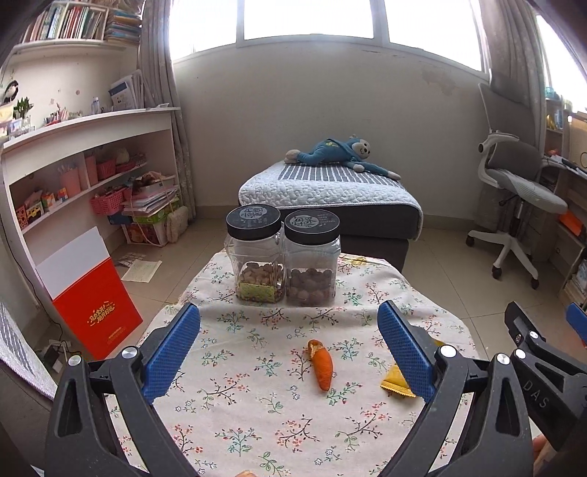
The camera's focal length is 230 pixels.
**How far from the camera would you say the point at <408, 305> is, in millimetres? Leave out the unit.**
383

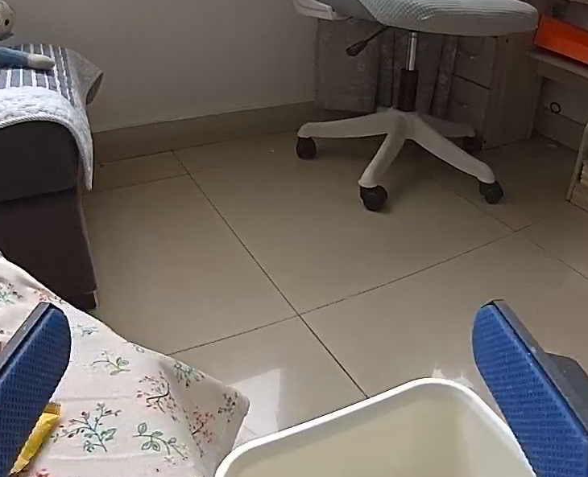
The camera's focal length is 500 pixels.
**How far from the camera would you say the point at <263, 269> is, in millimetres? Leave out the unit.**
951

